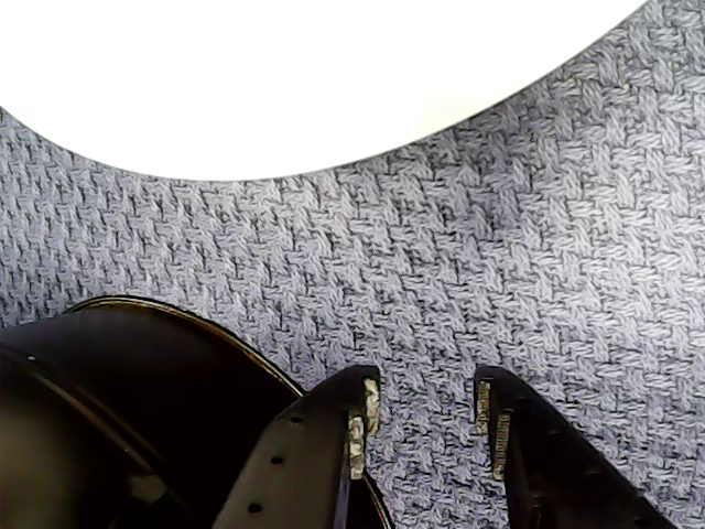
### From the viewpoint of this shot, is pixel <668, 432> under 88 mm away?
No

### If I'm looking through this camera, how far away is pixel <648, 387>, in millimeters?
Approximately 126 mm

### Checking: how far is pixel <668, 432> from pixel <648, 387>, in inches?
Approximately 0.6 in

